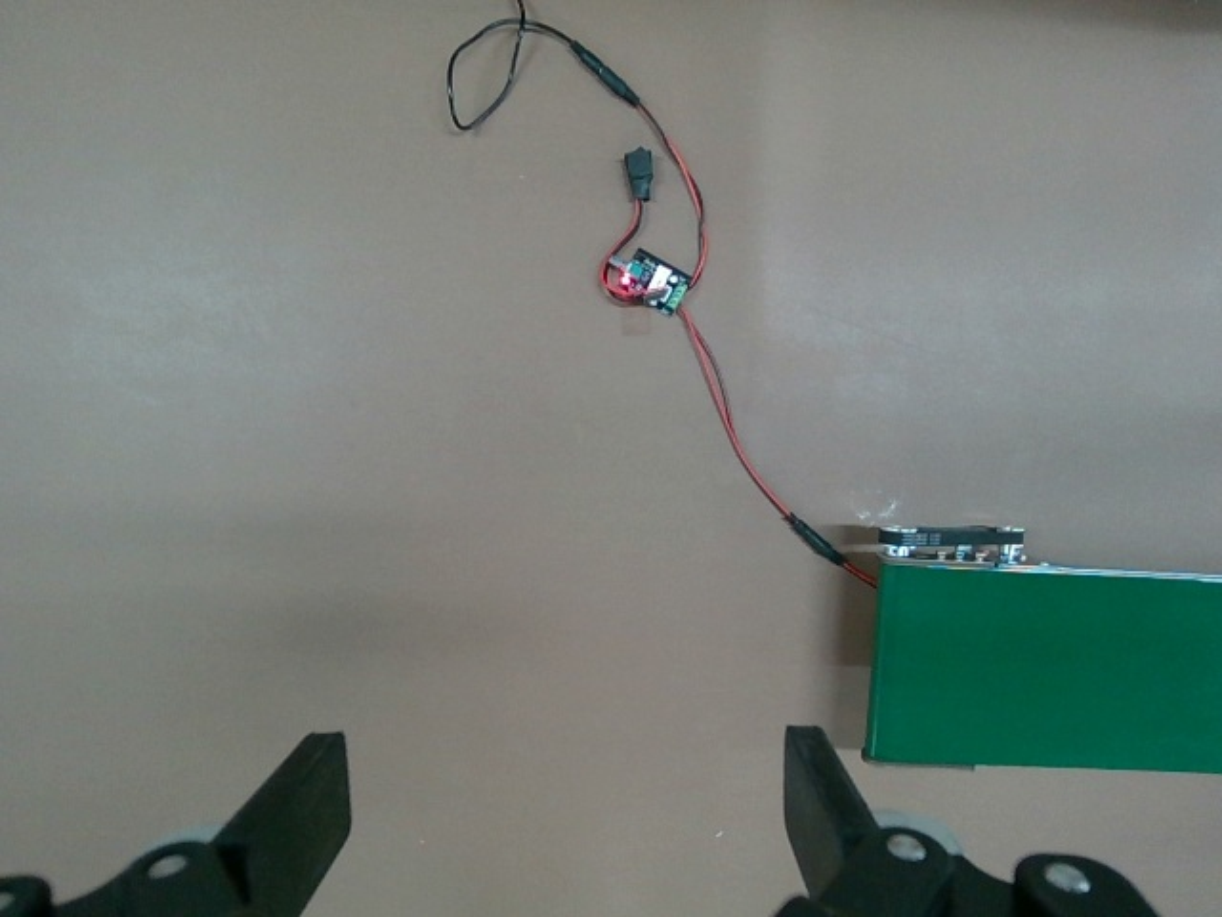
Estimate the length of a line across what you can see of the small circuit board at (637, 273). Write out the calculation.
True size ≈ 6.1 cm
Edge pixels: (613, 260), (681, 298)
Size in pixels = √((681 − 613)² + (298 − 260)²) = 78 px
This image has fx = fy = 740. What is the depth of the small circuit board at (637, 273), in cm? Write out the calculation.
Distance from the camera = focal length × true size ÷ size in pixels = 740 × 6.1 ÷ 78 = 57.9 cm
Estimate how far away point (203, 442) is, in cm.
58.9
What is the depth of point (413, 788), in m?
0.61
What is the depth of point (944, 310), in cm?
59.1
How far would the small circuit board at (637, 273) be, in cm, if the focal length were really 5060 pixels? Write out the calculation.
Distance from the camera = focal length × true size ÷ size in pixels = 5060 × 6.1 ÷ 78 = 395.7 cm
